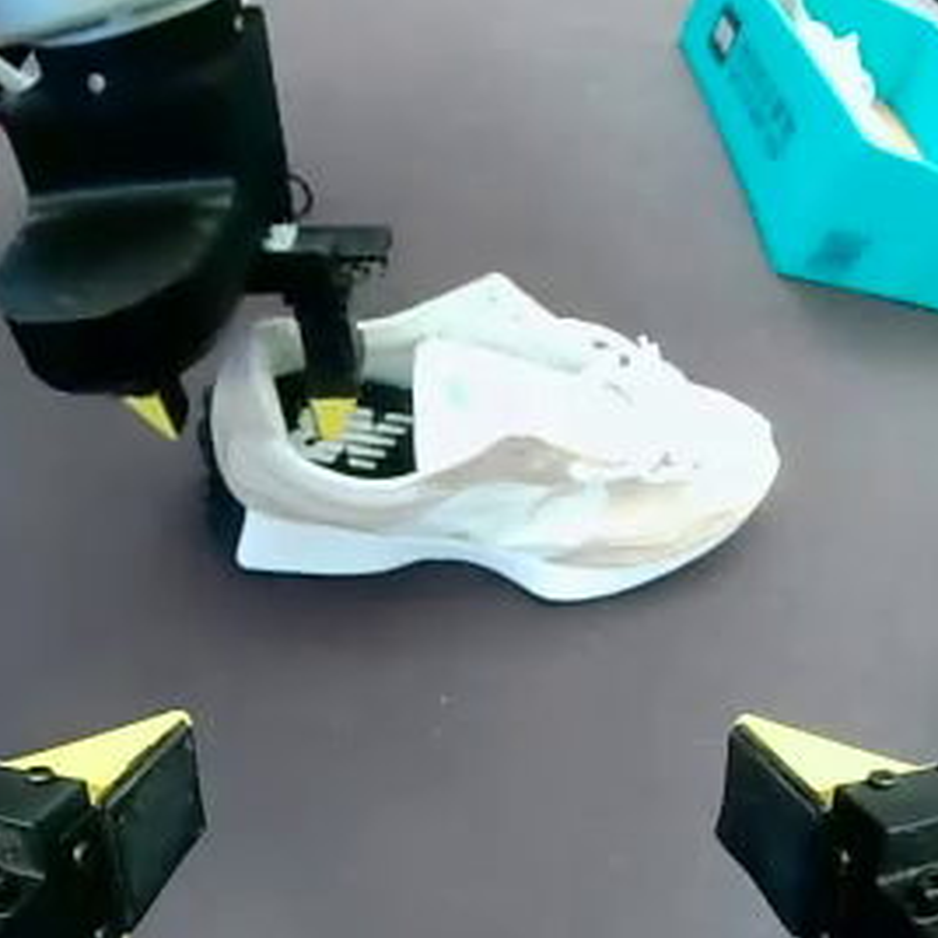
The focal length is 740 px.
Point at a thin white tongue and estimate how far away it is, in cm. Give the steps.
Location: (477, 397)
Endpoints: (415, 407), (617, 392)
Apparent size = sqrt((617 - 415)^2 + (407 - 392)^2) = 203 px
Real size: about 9.1 cm
Depth = focal length * real size / apparent size = 740 * 9.1 / 203 = 33.2 cm
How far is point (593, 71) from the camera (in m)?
0.618
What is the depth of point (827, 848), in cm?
7.4
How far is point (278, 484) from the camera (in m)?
0.290
